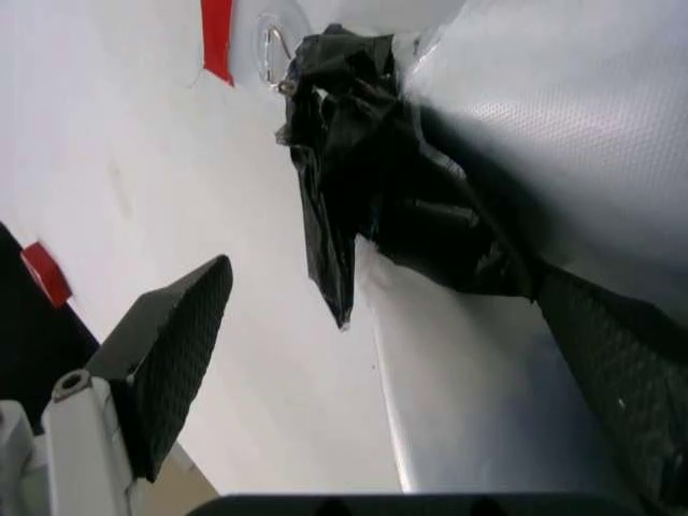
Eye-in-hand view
<question>camera to the point at <83, 190> distance pls
(Unit: cm)</question>
<answer>Roughly 45.8cm</answer>
<question>camera to the point at <324, 27> distance pls
(Unit: cm)</question>
<answer>Roughly 15.7cm</answer>
<question>I want the one farther from the camera, the point at <45, 170> or the point at <38, 79>.</question>
<answer>The point at <45, 170></answer>
<question>depth of the point at <247, 463>
(Unit: cm)</question>
<answer>Roughly 53.2cm</answer>
<question>How far do you reckon the point at <38, 79> is from the point at <83, 190>, in cm?</question>
<answer>Roughly 10.8cm</answer>
<question>Say which is nearer to the lens: the point at <315, 215> or the point at <42, 68>.</question>
<answer>The point at <315, 215></answer>
<question>How far is the point at <315, 215> from the point at <324, 27>, in cm?</question>
<answer>Roughly 7.0cm</answer>
